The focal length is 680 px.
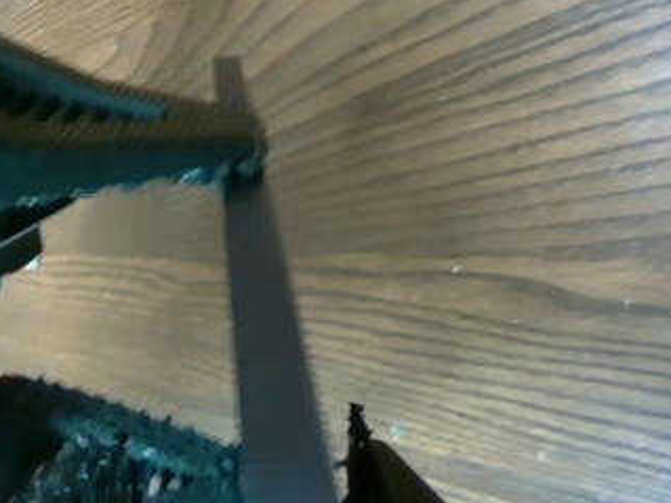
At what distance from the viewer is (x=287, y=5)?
27.6cm

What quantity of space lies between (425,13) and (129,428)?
16.6 cm

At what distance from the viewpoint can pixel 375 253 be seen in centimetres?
26.4

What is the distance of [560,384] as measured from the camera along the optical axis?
0.225m

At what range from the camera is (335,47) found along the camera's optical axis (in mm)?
263

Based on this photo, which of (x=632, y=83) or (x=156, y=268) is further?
(x=156, y=268)

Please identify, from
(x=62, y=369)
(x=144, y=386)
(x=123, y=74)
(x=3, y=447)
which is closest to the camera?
(x=3, y=447)

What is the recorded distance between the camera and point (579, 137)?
0.694 ft

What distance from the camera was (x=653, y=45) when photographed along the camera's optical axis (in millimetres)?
195

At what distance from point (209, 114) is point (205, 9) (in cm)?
22.1

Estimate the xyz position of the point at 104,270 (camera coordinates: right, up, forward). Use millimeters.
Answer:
(-138, -11, 393)

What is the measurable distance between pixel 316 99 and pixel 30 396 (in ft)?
0.522

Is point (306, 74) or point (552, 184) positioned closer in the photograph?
point (552, 184)

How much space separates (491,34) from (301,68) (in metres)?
0.082

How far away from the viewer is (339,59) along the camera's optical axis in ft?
0.861

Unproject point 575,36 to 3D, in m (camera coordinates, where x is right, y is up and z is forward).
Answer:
(0.069, 0.063, 0.208)

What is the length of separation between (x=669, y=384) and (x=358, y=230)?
0.374 feet

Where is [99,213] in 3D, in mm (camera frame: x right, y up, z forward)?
(-140, 22, 390)

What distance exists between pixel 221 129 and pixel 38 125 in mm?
28

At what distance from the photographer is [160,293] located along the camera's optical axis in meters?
0.359

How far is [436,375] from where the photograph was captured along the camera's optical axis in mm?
254

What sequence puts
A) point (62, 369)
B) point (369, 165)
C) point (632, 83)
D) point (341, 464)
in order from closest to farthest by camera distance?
point (632, 83) → point (369, 165) → point (341, 464) → point (62, 369)

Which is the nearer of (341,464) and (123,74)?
(341,464)
